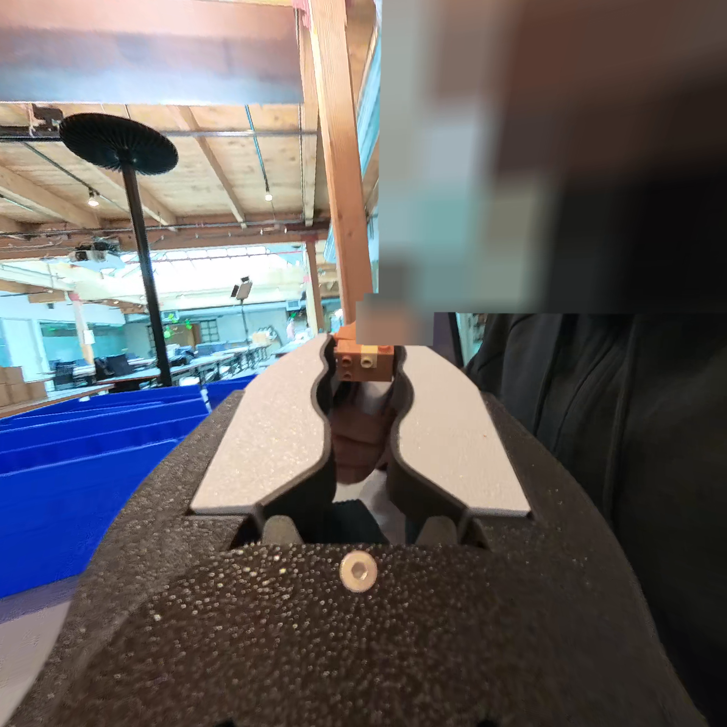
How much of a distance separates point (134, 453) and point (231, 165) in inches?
197.28

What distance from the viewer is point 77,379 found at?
4846 millimetres

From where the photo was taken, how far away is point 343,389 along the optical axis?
210mm

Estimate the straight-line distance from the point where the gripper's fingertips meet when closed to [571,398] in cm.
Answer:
19.5

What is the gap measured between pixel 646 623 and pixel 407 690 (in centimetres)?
3.9

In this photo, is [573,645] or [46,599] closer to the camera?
[573,645]

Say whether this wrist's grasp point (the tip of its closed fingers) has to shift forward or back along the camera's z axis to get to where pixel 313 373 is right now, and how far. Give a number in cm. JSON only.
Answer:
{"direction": "back", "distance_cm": 4.2}

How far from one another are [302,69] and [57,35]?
1.451 m

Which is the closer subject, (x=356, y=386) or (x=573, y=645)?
(x=573, y=645)

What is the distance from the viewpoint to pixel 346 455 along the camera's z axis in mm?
226

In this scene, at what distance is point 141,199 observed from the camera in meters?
4.433

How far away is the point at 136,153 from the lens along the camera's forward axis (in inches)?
52.22

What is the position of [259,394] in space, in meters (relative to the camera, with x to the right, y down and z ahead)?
(-0.031, 0.009, 0.092)

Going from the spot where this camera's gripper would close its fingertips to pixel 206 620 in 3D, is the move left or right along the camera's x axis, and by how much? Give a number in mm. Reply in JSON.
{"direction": "left", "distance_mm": 22}

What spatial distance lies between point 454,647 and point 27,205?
21.610ft

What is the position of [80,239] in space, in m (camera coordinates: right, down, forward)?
(-4.546, -1.988, 4.905)

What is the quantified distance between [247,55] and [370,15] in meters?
0.946

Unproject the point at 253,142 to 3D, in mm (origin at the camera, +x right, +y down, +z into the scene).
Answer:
(-1346, -2698, 3732)

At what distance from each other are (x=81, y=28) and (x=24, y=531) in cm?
275.5

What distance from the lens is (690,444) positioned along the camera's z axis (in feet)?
0.541

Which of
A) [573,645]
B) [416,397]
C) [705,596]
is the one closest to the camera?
[573,645]

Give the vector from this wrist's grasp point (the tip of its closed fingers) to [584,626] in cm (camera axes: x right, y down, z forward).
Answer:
(3.2, 4.8, -10.0)

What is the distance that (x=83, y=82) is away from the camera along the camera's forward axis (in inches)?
68.95

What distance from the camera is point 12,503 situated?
0.767 ft

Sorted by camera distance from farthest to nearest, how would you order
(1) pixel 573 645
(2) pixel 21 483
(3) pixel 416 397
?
(2) pixel 21 483
(3) pixel 416 397
(1) pixel 573 645

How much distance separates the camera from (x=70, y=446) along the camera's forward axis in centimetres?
40.7

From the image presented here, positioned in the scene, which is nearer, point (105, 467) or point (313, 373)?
point (313, 373)
